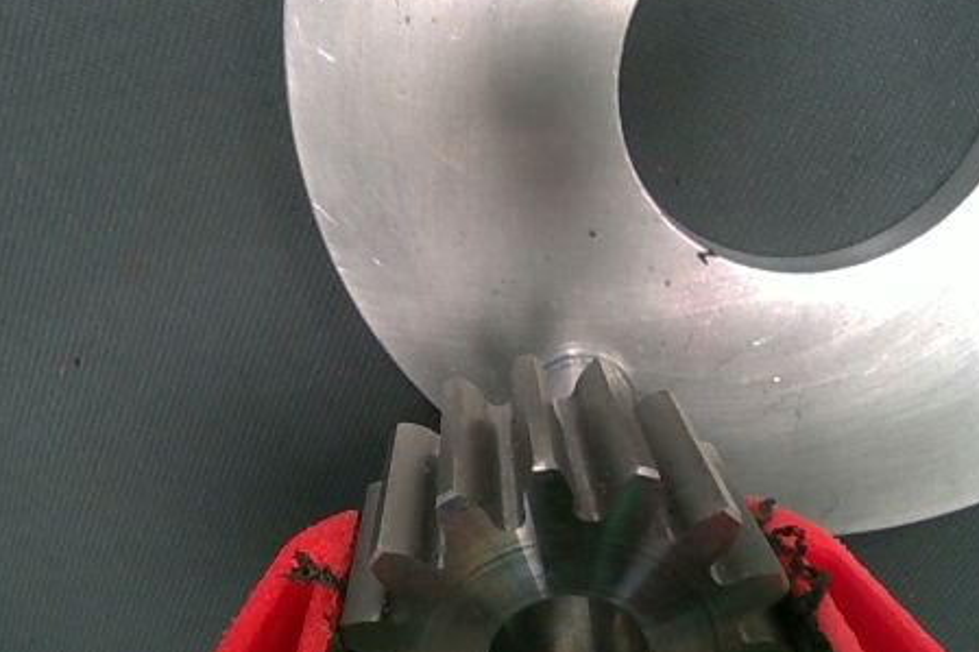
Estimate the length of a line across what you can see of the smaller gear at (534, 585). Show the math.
Real size ≈ 3.9 cm
Edge pixels: (351, 569), (771, 606)
Size in the image = √((771 - 351)² + (606 - 569)²) = 422 px
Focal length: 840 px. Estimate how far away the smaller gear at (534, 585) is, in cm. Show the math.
Depth = focal length × real size / size in the image = 840 × 3.9 / 422 = 7.8 cm
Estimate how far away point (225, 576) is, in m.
0.148
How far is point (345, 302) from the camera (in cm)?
12.7
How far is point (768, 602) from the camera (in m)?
0.077
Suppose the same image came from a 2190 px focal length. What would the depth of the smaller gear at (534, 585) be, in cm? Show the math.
Depth = focal length × real size / size in the image = 2190 × 3.9 / 422 = 20.2 cm
